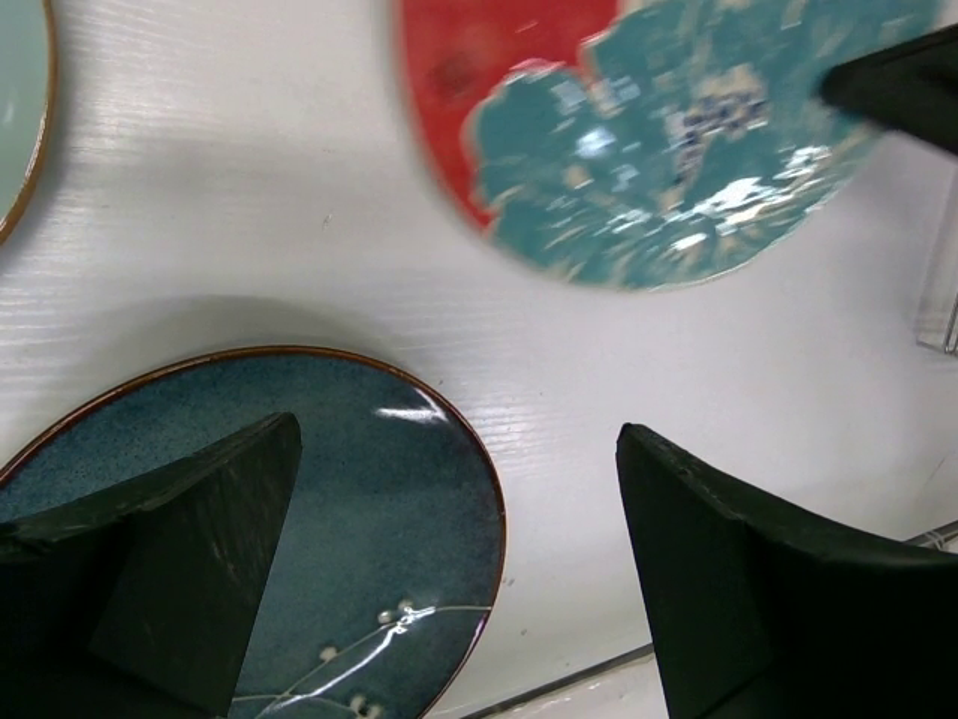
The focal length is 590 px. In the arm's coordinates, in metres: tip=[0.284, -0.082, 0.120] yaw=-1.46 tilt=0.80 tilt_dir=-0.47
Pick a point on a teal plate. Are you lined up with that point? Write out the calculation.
Teal plate: at (27, 45)
Where the gripper would land if it went straight down: (354, 363)
Error right in the image ≈ -0.087 m
Error up in the image ≈ 0.099 m
Image right, in the arm's axes = (cos(yaw), sin(yaw)) = (cos(-1.46), sin(-1.46)) = (0.111, -0.994)
Image up, in the arm's axes = (-sin(yaw), cos(yaw)) = (0.994, 0.111)
Move = error right × image right + error up × image up = -0.087 × (0.111, -0.994) + 0.099 × (0.994, 0.111) = (0.089, 0.097) m
New position = tip + move = (0.284, -0.082) + (0.089, 0.097) = (0.373, 0.015) m
Distance to move = √(0.089² + 0.097²) = 0.132 m
Lined up (within 0.02 m)? 0.132 ≥ 0.02, so no
